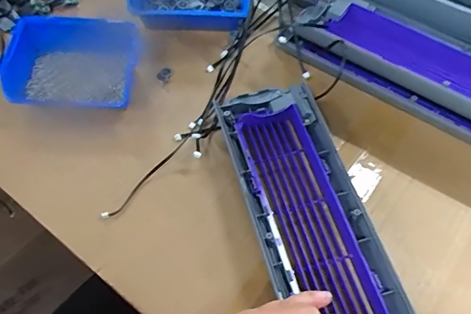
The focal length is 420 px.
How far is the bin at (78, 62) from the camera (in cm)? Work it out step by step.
Edge pixels: (1, 57), (136, 64)
Real size ≈ 12.1 cm
Size in pixels = √((136 − 1)² + (64 − 57)²) = 135 px
Depth = focal length × real size / size in pixels = 420 × 12.1 / 135 = 37.6 cm
